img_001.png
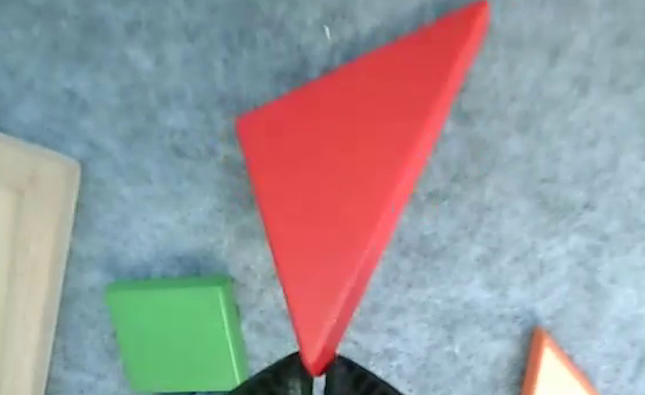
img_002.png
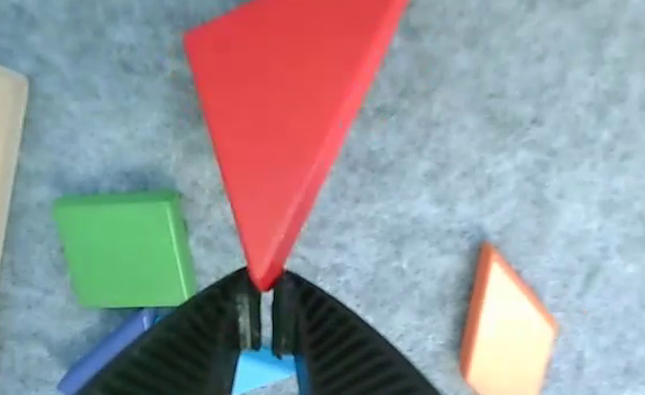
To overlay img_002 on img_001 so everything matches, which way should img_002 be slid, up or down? down
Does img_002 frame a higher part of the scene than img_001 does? no
